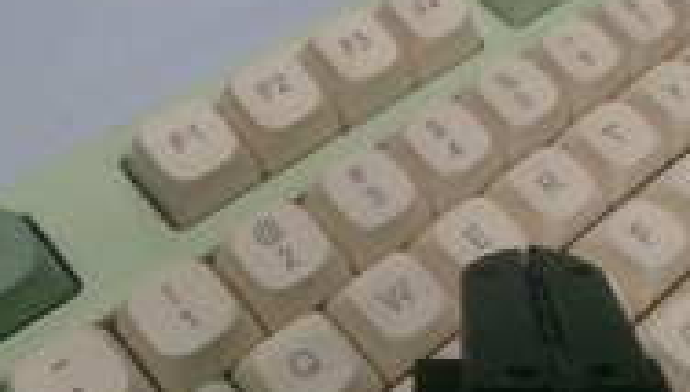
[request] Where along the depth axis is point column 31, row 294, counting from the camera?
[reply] Estimated at 13.2cm.
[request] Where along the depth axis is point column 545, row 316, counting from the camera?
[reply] Estimated at 8.1cm.
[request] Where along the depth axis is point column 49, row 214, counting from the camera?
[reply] Estimated at 14.7cm.
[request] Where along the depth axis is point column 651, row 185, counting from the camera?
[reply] Estimated at 15.0cm.
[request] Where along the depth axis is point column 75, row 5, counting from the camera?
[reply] Estimated at 23.1cm.
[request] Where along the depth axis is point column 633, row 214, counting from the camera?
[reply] Estimated at 14.1cm.
